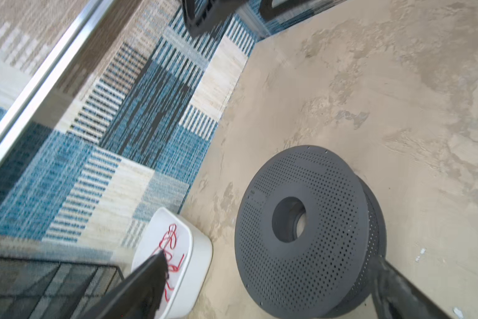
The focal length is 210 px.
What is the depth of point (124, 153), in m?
0.55
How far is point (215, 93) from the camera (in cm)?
69.6
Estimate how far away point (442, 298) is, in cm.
20.0
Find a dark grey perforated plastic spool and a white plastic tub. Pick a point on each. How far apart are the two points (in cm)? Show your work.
Dark grey perforated plastic spool: at (304, 277), depth ≈ 22.6 cm
White plastic tub: at (170, 233), depth ≈ 52.1 cm
Gap across the image ≈ 28.9 cm
Depth gap = 52.1 - 22.6 = 29.5 cm
Distance = √(gap across the image² + depth gap²) = √(28.9² + 29.5²) = 41.3 cm
